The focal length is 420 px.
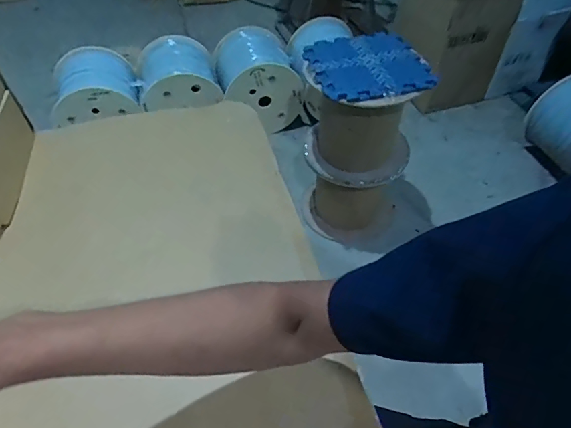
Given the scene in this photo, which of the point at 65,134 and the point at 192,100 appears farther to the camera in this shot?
the point at 192,100

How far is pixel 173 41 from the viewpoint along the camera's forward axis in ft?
6.14

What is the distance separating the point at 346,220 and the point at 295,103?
0.62 metres

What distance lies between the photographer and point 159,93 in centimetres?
169.0

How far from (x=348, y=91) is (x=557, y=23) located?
126.2 cm

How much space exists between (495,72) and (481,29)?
0.45 meters

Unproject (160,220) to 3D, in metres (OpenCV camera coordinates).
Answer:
(-0.204, 0.010, 0.680)

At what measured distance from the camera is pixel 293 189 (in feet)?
6.24

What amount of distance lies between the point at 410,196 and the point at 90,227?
1210 mm

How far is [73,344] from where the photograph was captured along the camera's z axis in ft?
1.01

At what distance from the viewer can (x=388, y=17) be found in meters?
2.54

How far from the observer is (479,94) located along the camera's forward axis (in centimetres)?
233.2

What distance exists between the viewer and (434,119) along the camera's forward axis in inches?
81.12

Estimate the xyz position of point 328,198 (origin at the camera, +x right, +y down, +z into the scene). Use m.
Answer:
(0.159, -0.058, 1.542)

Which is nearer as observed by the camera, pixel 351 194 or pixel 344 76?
pixel 344 76

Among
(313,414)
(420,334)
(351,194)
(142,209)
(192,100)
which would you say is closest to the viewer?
(420,334)

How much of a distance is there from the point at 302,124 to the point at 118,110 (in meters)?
0.82

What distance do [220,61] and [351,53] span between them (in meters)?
0.89

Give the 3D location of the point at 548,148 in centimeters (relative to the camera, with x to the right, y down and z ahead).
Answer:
(112.5, -27.9, 178.6)

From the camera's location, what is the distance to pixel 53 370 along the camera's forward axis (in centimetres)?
30.4

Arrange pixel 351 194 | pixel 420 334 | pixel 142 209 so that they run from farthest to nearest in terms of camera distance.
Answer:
pixel 351 194 > pixel 142 209 > pixel 420 334

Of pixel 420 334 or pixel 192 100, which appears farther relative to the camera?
pixel 192 100

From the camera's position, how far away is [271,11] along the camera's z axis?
244.9 cm
